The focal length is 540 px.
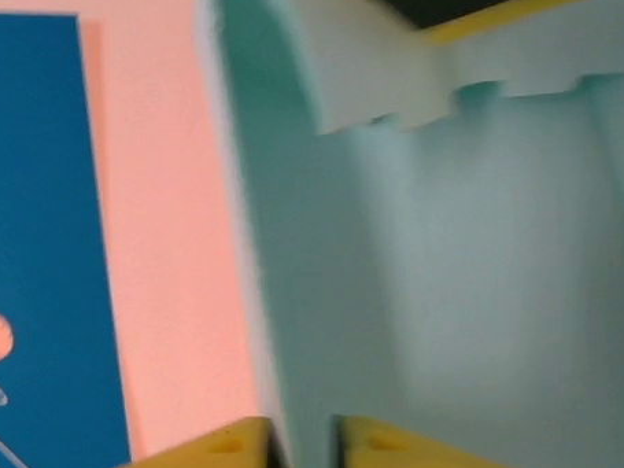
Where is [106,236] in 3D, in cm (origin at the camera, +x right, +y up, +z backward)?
(-15.6, -0.2, -40.4)

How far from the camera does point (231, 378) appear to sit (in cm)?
44.2

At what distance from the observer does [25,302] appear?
0.387m

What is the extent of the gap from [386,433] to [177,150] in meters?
0.369

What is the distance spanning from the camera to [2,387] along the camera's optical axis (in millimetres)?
384

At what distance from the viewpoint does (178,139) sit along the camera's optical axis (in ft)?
1.373

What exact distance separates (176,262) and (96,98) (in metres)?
0.137

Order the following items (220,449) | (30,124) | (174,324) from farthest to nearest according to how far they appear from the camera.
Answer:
(174,324) > (30,124) > (220,449)

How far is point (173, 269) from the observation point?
16.63 inches

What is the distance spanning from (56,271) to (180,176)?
0.116m

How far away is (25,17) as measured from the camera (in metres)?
0.378

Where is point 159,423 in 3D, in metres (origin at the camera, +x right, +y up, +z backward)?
(-0.122, -0.151, -0.424)

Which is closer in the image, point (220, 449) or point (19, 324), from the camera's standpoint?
point (220, 449)

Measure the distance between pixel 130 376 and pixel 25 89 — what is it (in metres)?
0.226

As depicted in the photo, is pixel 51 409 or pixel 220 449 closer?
pixel 220 449

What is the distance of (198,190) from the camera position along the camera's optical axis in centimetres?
42.6

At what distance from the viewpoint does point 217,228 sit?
432mm
